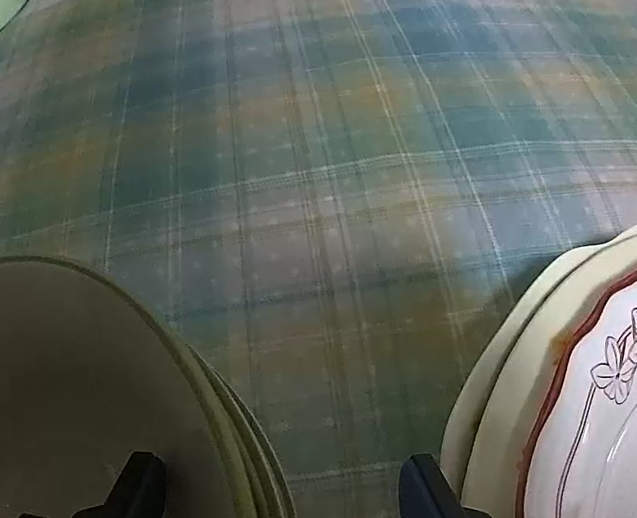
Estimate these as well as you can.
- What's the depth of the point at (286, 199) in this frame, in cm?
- About 21.7 centimeters.
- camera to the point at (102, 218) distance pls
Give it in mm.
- About 223 millimeters.
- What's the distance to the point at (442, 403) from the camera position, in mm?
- About 167 millimeters.
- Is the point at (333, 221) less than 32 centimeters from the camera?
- Yes.
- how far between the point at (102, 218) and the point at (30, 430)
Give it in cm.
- About 12.3 centimeters.
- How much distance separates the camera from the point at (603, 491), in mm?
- About 119 millimeters.
